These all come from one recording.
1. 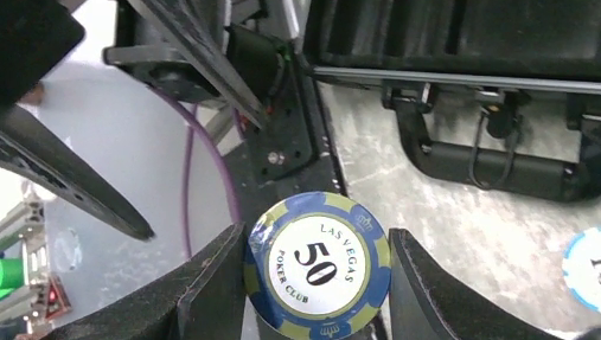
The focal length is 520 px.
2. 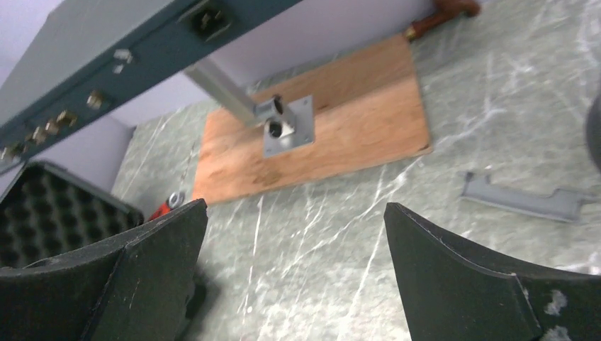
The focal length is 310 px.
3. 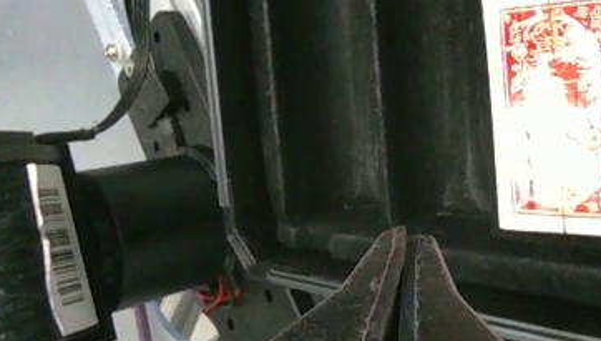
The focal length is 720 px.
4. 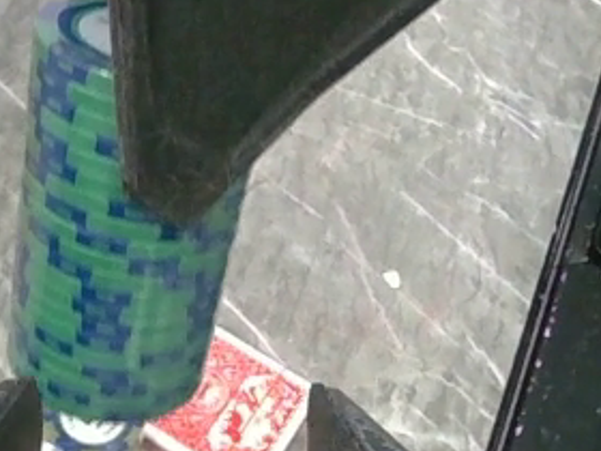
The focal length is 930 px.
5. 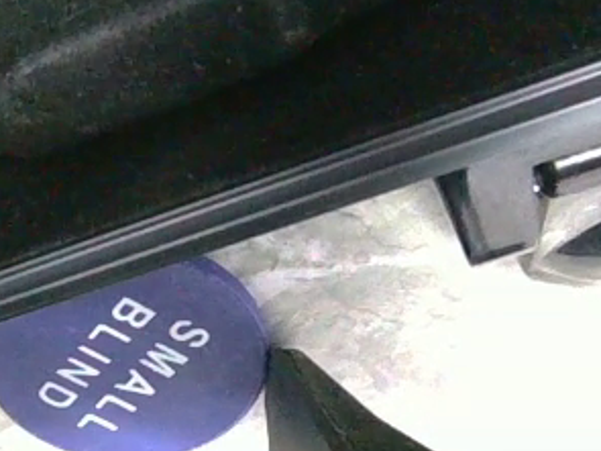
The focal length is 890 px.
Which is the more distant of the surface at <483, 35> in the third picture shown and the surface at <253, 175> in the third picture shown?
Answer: The surface at <253, 175> in the third picture shown
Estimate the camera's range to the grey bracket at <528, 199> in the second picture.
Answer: 32.2 cm
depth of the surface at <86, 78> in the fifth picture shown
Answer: 7.1 cm
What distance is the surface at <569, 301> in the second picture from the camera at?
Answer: 4.7 cm
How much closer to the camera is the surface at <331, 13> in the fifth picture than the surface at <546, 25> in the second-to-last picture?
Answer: 56.4 cm
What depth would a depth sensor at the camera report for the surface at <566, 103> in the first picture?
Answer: 26.7 cm
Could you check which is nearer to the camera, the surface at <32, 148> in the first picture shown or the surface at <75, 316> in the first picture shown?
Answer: The surface at <32, 148> in the first picture shown
